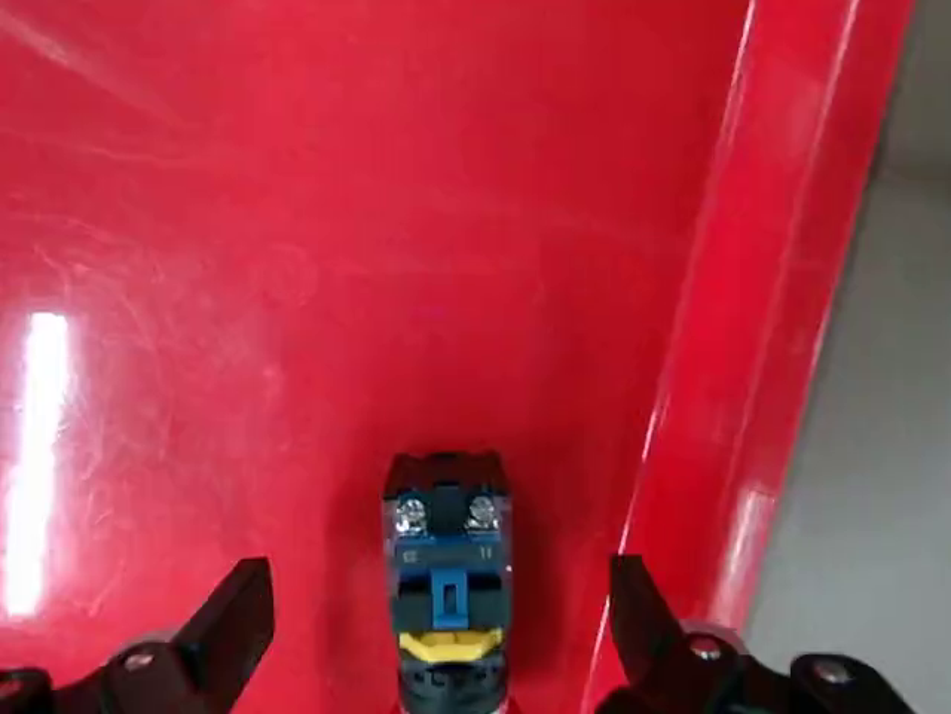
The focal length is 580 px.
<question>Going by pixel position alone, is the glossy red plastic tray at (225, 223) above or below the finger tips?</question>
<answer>above</answer>
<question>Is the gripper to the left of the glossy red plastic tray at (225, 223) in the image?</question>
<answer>no</answer>
